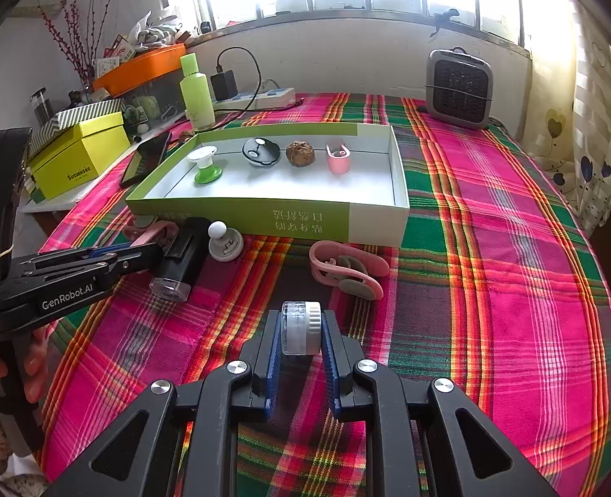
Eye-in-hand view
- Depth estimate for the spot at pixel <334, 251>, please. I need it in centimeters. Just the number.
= 15.4
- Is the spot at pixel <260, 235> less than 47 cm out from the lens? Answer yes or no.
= Yes
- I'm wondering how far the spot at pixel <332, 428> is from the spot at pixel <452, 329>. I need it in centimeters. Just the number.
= 8.6
